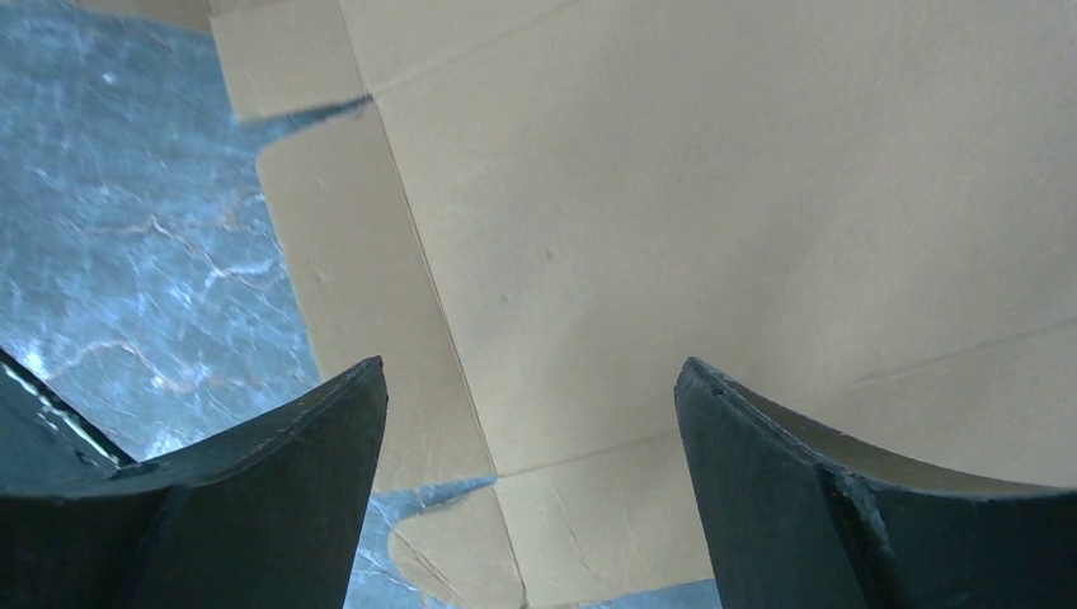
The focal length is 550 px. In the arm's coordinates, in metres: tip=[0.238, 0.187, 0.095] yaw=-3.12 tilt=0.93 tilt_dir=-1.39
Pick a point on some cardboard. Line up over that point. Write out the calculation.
Cardboard: pixel (749, 184)
Where the gripper would land: (574, 350)
Offset right in the picture ≈ 0.071 m
Offset up in the picture ≈ 0.067 m
Picture right, in the arm's axes = (cos(yaw), sin(yaw)) = (cos(-3.12), sin(-3.12)) = (-1.000, -0.022)
Picture up, in the arm's axes = (-sin(yaw), cos(yaw)) = (0.022, -1.000)
Move = offset right × picture right + offset up × picture up = 0.071 × (-1.000, -0.022) + 0.067 × (0.022, -1.000) = (-0.070, -0.069) m
Goal = tip + move = (0.238, 0.187) + (-0.070, -0.069) = (0.168, 0.118) m
Length of the move = √((-0.070)² + (-0.069)²) = 0.098 m
Lined up already (within 0.02 m)? 0.098 ≥ 0.02, so no
